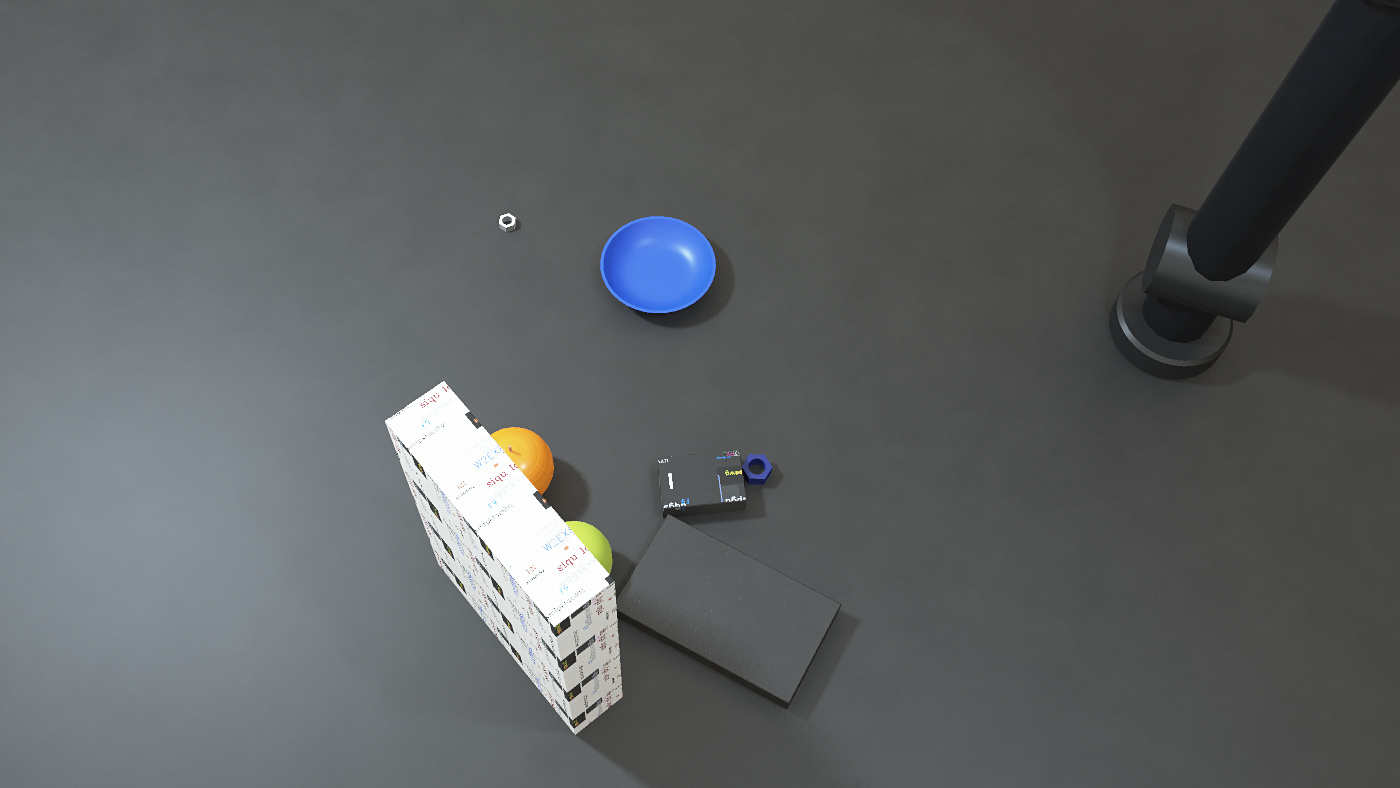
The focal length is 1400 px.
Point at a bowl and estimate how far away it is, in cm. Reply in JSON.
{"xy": [658, 264], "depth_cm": 144.8}
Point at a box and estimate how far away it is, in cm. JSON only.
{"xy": [727, 610], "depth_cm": 125.6}
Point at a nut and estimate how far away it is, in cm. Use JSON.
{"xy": [756, 461], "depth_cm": 134.2}
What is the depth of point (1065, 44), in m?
1.611
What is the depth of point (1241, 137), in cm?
155.4
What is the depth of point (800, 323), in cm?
142.4
